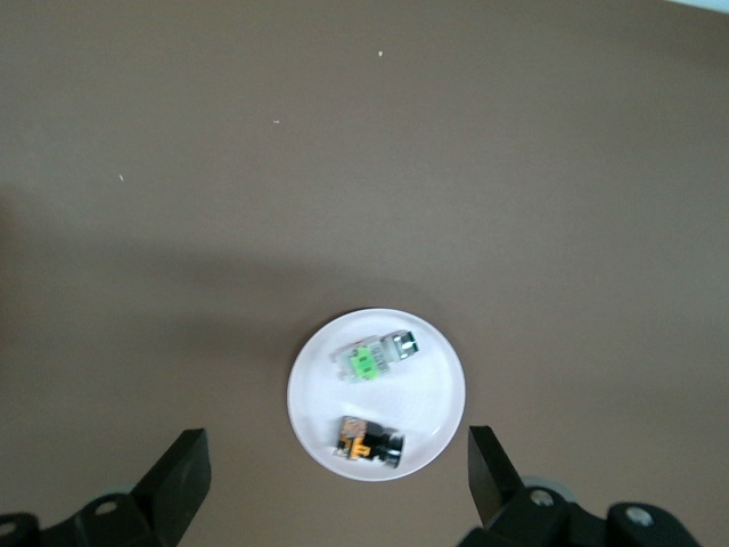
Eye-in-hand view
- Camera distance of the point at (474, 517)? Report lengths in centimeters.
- 49.3 centimeters
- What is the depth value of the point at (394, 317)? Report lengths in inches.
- 18.2 inches
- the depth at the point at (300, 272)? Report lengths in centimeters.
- 46.3 centimeters
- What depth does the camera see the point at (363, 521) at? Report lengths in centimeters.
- 48.5 centimeters
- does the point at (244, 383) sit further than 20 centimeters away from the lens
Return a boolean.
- True
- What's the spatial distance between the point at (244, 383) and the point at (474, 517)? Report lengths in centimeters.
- 29.8 centimeters
